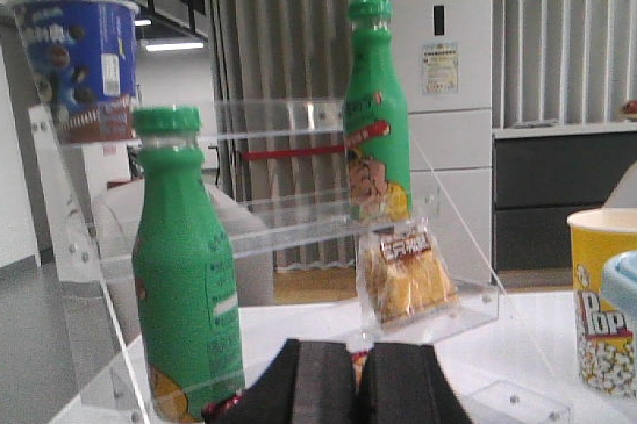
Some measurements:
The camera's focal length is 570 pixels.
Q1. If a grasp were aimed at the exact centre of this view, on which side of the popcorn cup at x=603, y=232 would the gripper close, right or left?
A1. Left

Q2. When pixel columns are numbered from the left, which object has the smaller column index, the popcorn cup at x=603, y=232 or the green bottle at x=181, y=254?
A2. The green bottle

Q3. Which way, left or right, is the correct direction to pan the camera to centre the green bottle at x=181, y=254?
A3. Left

